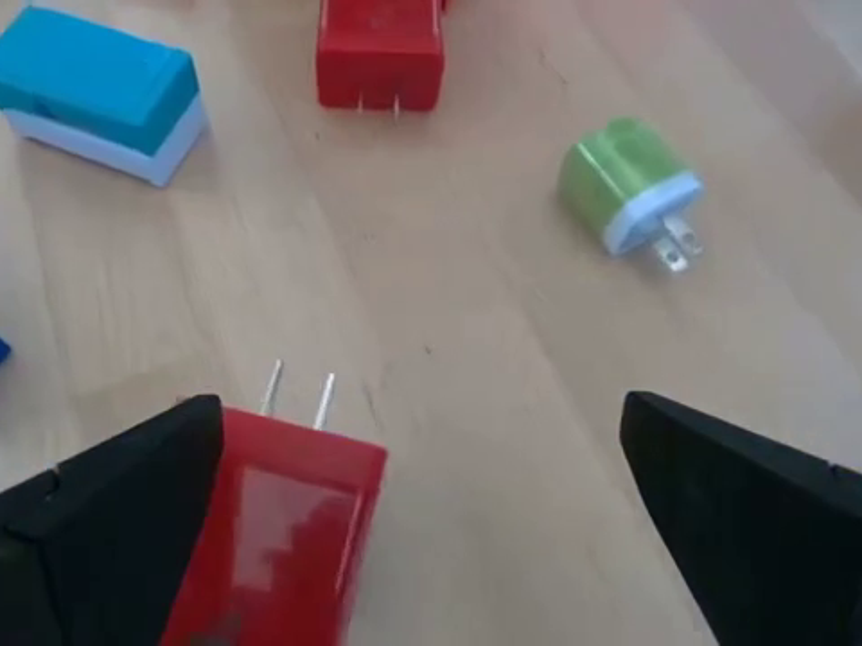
Moving straight along its axis, the tool tip reaches the level of the teal block near <67, 70> after 10.3 centimetres.
Moving straight along its axis, the tool tip reaches the level of the red plug block near <379, 34> after 13.1 centimetres.
Getting the TCP in line with the teal block near <67, 70> takes 10.9 centimetres to the left and 6.7 centimetres up.
In the camera picture, the vertical way to aim at the red plug block near <379, 34> is up.
The lateral shift required before the jaws line up with the red plug block near <379, 34> is 1.0 centimetres to the left.
